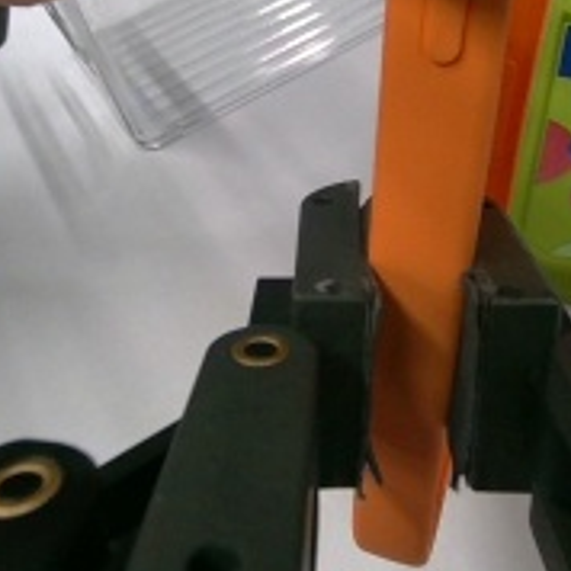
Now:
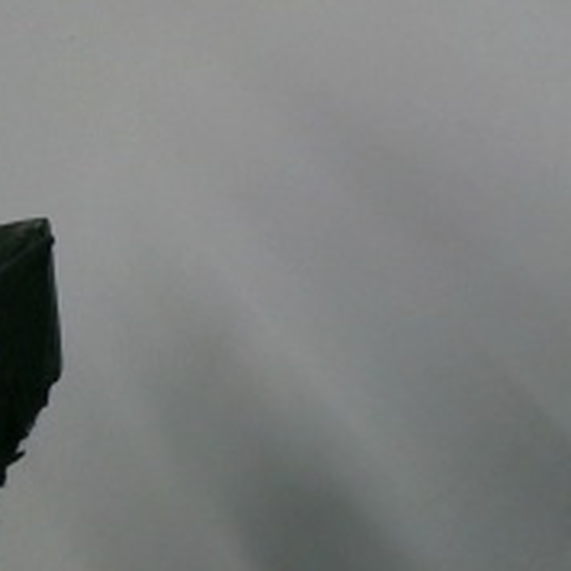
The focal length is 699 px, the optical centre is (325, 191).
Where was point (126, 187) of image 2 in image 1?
out of view
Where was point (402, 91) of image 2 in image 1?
out of view
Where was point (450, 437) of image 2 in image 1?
out of view
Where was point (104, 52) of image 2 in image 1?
[458, 532]
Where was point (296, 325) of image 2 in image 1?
out of view
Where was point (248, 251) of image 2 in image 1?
out of view
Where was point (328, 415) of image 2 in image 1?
out of view
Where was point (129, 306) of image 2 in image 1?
out of view
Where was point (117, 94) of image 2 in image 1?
out of view
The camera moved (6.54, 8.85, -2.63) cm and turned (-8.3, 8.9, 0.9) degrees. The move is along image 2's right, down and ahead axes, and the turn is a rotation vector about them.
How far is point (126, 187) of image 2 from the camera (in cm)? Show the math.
Match in image 1: out of view, so can't triangulate
Estimated depth: about 16.3 cm
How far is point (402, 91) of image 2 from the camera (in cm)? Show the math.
Match in image 1: out of view, so can't triangulate
Estimated depth: about 17.2 cm
